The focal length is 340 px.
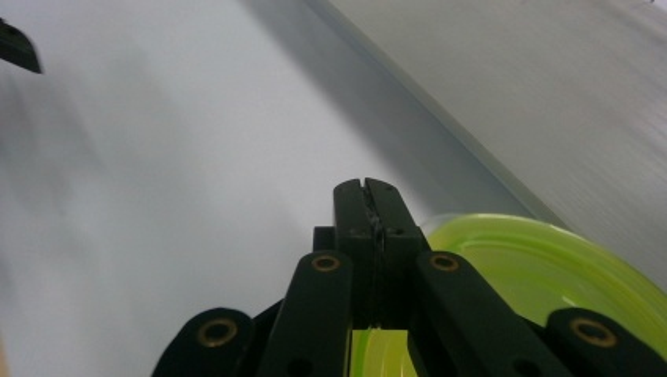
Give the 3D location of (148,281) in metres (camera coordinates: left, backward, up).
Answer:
(0.093, -0.171, -0.047)

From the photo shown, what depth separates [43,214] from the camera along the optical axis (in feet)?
0.62

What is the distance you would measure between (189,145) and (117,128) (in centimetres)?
5.0

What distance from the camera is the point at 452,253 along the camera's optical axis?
0.247ft

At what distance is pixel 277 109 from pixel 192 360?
0.17 metres

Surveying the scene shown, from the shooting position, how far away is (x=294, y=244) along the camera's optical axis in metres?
0.17

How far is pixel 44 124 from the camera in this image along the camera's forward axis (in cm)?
21.1

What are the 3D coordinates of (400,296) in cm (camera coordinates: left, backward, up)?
(-1.6, -7.9, -2.5)

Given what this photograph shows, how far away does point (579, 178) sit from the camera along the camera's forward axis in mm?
162

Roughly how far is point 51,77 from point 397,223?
0.26 m

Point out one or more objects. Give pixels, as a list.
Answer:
- bowl [543,275]

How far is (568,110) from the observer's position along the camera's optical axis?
6.97 inches

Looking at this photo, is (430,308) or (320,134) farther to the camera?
(320,134)

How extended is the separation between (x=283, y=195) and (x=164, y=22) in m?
0.16

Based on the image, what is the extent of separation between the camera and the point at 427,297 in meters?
0.07

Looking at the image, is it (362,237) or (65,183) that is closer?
(362,237)

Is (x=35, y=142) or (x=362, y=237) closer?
(x=362, y=237)

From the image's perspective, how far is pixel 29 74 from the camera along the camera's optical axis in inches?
8.90
